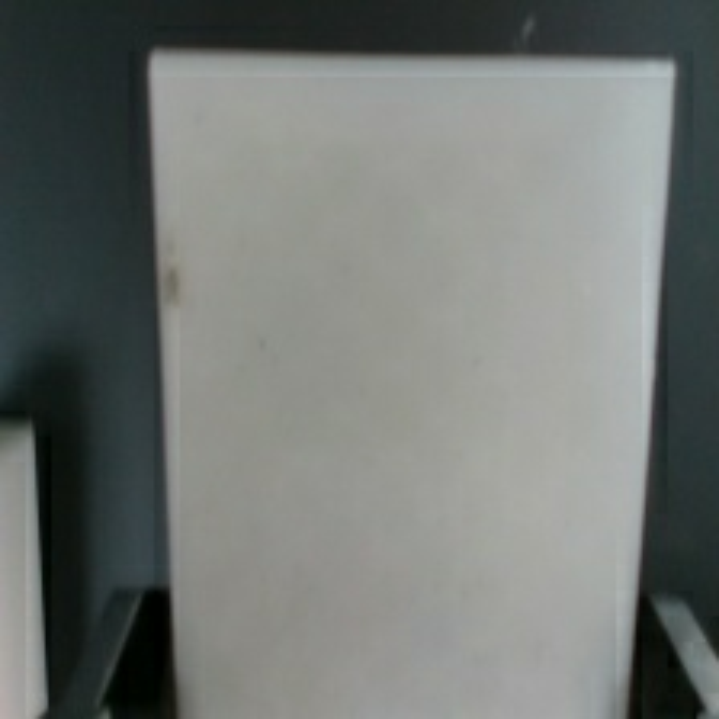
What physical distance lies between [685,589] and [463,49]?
0.143 m

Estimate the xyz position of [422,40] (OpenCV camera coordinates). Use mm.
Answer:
(19, -58, 167)

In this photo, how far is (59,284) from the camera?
17.2cm

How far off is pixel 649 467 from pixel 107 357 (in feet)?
0.643

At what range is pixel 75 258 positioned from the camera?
17.1 centimetres

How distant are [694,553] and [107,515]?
21.8 cm

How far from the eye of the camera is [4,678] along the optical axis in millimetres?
183

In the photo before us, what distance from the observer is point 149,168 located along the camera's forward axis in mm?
169

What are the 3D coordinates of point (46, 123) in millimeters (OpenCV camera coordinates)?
(-104, -42, 166)

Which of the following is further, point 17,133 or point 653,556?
point 653,556

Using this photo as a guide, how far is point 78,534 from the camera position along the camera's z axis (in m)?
0.183

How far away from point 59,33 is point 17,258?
1.76 inches

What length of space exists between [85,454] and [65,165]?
56 mm

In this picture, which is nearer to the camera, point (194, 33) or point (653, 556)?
point (194, 33)

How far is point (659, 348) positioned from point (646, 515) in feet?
0.118

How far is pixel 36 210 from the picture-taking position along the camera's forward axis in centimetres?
16.9

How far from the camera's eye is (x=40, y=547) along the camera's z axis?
18.2 centimetres

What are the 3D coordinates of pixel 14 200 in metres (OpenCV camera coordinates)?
(-0.116, -0.029, 0.169)

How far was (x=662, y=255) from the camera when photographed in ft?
0.584

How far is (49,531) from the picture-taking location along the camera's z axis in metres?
0.182
